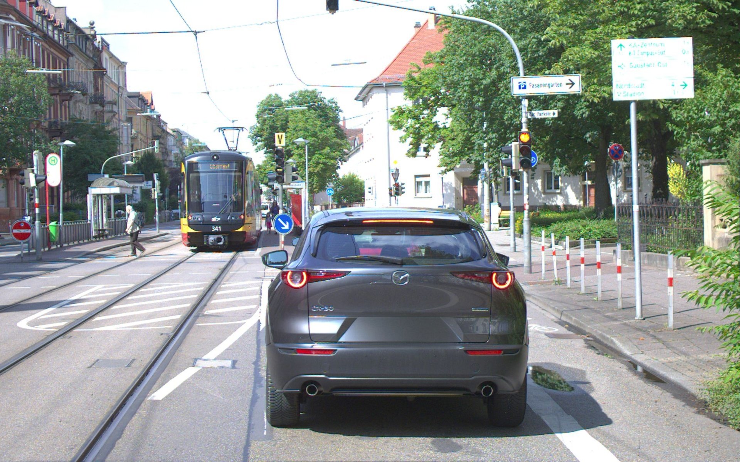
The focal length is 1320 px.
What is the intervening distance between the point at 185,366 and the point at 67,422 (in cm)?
328

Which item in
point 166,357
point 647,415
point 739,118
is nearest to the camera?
point 647,415

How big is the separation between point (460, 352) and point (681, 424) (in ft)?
7.09

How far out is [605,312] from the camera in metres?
18.3

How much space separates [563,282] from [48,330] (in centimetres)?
1072

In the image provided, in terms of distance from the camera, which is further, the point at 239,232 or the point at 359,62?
the point at 359,62

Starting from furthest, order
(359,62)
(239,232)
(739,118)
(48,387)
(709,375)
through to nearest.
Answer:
(359,62) → (239,232) → (739,118) → (709,375) → (48,387)

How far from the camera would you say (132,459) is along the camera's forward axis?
26.2 feet

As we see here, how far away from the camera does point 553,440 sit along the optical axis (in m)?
8.82

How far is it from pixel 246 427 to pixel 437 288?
73.3 inches

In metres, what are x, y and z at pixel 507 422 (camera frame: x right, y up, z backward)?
(0.93, -1.30, -8.77)

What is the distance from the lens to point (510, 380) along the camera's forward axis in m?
8.47

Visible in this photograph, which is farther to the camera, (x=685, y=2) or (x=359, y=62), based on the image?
(x=359, y=62)

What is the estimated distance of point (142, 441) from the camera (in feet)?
28.8

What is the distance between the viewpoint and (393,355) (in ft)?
27.6

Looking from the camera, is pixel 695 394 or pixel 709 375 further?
pixel 709 375

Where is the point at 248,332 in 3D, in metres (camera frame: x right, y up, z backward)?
(-1.45, -1.29, -16.10)

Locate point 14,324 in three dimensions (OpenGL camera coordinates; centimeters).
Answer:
(-471, -131, -1763)

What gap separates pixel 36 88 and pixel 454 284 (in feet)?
218

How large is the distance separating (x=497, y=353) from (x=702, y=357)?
5760 mm

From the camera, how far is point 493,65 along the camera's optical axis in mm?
51481

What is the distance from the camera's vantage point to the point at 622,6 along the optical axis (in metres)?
41.5

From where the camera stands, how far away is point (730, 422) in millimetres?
9721
